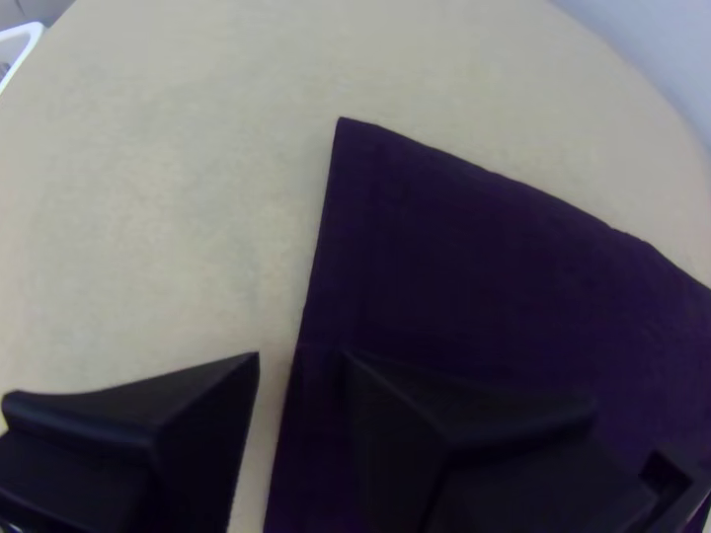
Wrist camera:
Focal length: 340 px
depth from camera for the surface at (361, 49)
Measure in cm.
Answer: 17.6 cm
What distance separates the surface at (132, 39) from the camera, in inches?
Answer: 6.0 in
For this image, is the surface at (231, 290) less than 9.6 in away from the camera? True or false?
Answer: True
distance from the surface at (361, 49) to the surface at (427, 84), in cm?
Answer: 4.4 cm
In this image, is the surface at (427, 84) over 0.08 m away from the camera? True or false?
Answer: True
